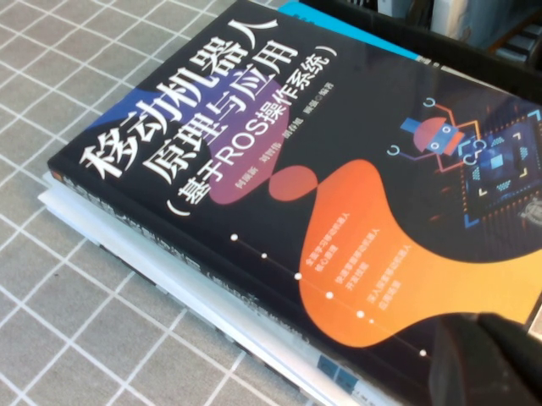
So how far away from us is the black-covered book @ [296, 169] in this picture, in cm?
26.0 centimeters
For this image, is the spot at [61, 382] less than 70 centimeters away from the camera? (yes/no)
yes
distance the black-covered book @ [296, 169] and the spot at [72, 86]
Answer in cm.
27.4 centimeters
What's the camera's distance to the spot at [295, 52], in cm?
31.0 centimeters
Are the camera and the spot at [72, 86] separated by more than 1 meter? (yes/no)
no
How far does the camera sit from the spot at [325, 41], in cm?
31.3 centimeters
